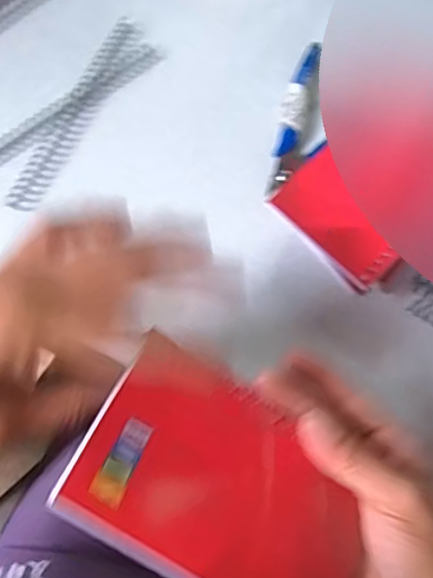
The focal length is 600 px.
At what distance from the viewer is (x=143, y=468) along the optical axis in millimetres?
242

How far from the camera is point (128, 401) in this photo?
24.5cm

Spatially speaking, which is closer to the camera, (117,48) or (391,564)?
(391,564)

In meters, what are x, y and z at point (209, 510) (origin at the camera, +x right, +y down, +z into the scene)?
(-0.002, 0.089, 0.249)

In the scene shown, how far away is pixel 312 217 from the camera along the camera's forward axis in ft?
1.176

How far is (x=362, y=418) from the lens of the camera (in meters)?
0.294

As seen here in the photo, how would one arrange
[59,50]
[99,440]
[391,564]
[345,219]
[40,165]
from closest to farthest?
[99,440] → [391,564] → [345,219] → [40,165] → [59,50]

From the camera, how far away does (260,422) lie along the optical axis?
0.889ft

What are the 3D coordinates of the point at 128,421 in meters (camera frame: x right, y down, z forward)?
(-0.034, 0.052, 0.243)

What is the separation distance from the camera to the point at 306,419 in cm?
27.8

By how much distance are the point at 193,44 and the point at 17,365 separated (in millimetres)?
323

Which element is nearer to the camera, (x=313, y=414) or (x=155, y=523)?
(x=155, y=523)

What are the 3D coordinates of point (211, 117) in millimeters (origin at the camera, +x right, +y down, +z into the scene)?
(-3, -124, 430)

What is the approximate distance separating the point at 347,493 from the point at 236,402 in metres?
0.066

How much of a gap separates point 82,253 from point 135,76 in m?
0.219

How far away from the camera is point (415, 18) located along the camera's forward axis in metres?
0.598

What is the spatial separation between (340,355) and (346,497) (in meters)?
0.112

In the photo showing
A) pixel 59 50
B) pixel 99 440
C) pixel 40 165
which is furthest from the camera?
pixel 59 50

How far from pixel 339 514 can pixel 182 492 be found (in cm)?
7.5

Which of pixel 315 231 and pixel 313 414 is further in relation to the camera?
pixel 315 231

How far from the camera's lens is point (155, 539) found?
0.773ft

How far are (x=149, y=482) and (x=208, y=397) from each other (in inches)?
1.68

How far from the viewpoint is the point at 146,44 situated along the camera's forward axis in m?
0.444
